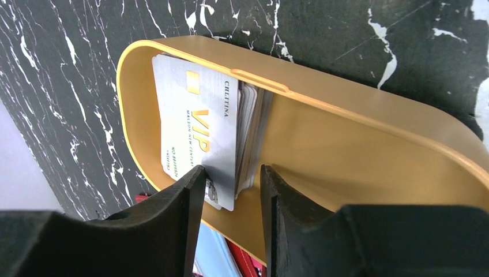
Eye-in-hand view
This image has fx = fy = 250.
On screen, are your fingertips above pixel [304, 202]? yes
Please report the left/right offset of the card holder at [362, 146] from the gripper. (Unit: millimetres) 66 millimetres right
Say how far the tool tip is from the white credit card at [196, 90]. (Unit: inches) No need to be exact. 2 inches
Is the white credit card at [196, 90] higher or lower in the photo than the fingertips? higher
